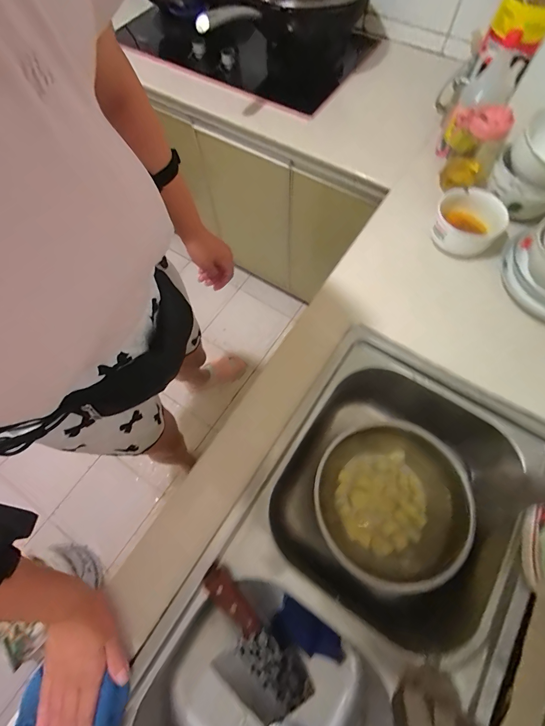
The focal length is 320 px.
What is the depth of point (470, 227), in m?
0.613
